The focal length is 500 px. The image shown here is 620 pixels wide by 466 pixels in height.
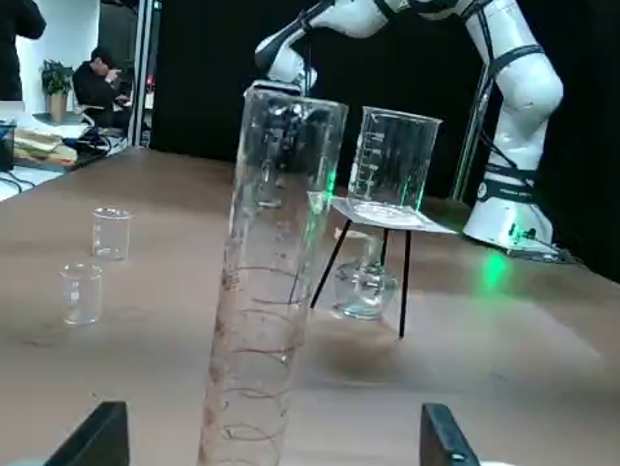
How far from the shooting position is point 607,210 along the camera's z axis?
3.650ft

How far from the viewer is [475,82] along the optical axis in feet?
5.576

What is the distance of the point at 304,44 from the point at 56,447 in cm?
96.8

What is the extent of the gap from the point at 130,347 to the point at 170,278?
7.20 inches

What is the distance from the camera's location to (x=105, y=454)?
0.404ft

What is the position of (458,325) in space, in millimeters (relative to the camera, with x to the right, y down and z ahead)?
(193, 120, 650)

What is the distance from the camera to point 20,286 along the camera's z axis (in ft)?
1.733

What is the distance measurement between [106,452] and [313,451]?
263mm

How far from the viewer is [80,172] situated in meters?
1.150

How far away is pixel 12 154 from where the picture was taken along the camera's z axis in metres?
1.091

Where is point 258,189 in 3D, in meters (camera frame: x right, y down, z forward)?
(-0.016, -0.013, 0.151)

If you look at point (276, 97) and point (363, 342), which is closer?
point (276, 97)

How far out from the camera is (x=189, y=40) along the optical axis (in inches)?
63.22

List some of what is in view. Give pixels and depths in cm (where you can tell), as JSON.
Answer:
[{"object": "graduated cylinder", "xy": [256, 344], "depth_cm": 16.5}, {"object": "black wall curtain", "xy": [277, 8], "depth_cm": 159.5}, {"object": "green potted plant", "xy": [57, 78]}]

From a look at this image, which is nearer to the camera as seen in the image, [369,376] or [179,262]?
[369,376]

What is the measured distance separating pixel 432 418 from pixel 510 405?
400 mm

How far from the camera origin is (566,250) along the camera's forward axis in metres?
1.214

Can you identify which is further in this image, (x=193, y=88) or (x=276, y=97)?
(x=193, y=88)
